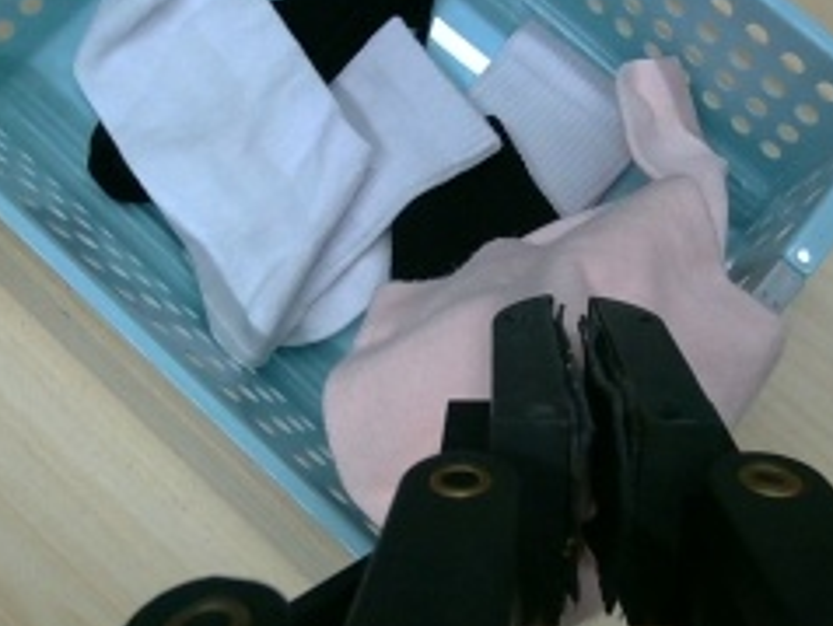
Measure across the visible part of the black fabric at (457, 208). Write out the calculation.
Actual span ≈ 5.9 cm
Edge pixels: (392, 249), (523, 168)
Apparent span = √((523 - 392)² + (249 - 168)²) = 154 px
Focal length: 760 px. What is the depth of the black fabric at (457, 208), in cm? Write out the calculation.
Depth = focal length · actual span / apparent span = 760 · 5.9 / 154 = 29.1 cm
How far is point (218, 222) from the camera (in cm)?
28.3
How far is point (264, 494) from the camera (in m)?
0.289
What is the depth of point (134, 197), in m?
0.300
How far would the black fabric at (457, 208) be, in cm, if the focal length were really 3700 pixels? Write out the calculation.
Depth = focal length · actual span / apparent span = 3700 · 5.9 / 154 = 141.8 cm
